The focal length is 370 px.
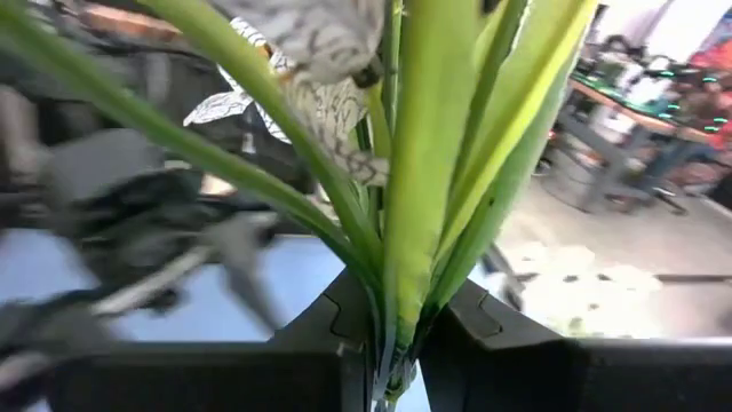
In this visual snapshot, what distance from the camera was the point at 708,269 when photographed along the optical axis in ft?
9.634

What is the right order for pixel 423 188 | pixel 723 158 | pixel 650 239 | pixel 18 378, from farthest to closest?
pixel 723 158 → pixel 650 239 → pixel 18 378 → pixel 423 188

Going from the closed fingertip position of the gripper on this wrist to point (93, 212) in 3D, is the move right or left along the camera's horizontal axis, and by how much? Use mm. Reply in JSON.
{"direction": "left", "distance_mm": 148}

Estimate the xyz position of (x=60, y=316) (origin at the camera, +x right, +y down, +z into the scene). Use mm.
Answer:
(-149, 56, 180)

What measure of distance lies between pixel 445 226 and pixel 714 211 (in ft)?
18.485

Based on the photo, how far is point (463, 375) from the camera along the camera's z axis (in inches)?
2.55

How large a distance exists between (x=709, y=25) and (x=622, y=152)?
1.531 meters

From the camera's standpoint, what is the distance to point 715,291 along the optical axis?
8.853 ft

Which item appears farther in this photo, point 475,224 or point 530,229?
point 530,229

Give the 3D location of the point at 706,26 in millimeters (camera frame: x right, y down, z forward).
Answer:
(3000, -1530, 3230)

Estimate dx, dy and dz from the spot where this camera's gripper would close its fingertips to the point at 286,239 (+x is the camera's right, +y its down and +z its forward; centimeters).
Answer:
(-13.5, 4.2, 49.4)

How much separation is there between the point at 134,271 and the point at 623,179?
12.453ft

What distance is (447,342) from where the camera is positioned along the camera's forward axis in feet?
0.236

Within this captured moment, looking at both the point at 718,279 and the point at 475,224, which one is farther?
the point at 718,279

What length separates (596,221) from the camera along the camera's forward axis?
3.065 metres

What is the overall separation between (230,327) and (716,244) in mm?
4504

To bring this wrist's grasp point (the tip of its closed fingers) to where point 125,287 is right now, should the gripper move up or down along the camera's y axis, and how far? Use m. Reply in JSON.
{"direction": "down", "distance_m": 0.029}

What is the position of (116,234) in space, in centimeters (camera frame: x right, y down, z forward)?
(-13.8, 1.8, 20.5)

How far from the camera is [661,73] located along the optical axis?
3.102m

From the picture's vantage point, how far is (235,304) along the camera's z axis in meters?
0.479

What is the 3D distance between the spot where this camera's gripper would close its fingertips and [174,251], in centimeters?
17.0

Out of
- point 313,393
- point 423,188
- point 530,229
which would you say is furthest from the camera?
point 530,229

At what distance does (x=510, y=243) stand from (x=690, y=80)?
7.221 ft

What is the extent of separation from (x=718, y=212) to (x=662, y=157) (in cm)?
192.2

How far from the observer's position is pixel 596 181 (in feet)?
10.255

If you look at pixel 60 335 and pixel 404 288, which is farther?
pixel 60 335

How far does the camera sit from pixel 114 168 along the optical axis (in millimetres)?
184
